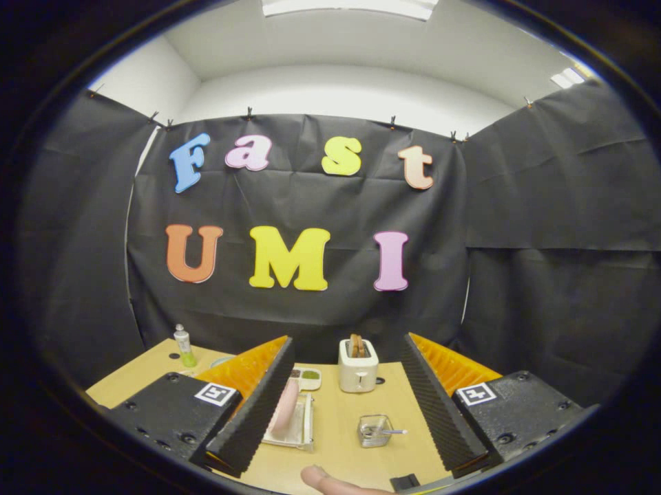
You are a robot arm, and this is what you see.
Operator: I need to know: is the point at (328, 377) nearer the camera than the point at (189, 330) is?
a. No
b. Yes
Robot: b
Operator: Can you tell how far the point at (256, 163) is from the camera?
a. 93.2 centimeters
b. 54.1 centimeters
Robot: a
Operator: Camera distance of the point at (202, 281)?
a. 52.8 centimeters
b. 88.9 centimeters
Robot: b
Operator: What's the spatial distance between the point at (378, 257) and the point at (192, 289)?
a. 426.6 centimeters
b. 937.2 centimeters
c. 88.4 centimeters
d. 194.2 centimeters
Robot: c
